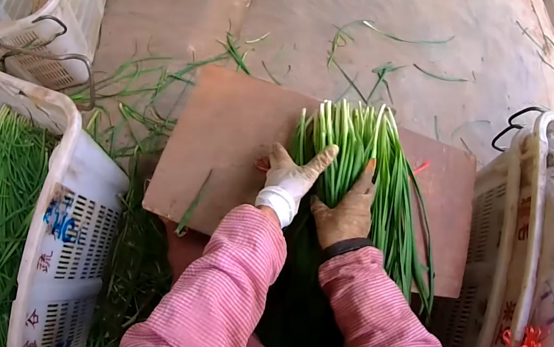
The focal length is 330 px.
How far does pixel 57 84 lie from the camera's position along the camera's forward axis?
81.9cm

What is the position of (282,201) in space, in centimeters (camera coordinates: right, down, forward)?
(0.6, 3.4, 40.0)

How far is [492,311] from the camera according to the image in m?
0.46

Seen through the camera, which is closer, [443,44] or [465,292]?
[465,292]

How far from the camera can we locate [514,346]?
360 mm

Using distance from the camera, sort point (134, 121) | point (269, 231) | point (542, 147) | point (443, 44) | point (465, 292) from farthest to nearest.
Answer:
point (443, 44) → point (134, 121) → point (465, 292) → point (542, 147) → point (269, 231)

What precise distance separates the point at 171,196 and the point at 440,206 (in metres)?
0.49

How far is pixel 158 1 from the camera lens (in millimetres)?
968

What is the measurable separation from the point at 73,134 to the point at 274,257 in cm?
36.7

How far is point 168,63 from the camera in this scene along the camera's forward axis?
91.8 centimetres

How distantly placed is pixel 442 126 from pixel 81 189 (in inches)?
40.21

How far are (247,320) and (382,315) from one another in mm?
160

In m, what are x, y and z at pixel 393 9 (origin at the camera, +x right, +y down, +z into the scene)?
(0.448, -0.623, 1.078)

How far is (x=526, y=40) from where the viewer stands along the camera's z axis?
112.8 cm

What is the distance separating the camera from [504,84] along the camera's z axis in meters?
1.04

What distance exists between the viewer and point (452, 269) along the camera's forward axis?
520mm

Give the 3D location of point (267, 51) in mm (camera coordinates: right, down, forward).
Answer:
(-34, -383, 975)

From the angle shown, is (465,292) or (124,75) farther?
(124,75)

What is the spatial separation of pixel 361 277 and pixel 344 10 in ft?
3.27

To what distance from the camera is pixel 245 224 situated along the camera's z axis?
37.3 cm

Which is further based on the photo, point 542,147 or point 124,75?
point 124,75

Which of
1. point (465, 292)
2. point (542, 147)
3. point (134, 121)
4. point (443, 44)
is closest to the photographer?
point (542, 147)

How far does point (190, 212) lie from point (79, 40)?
652 millimetres
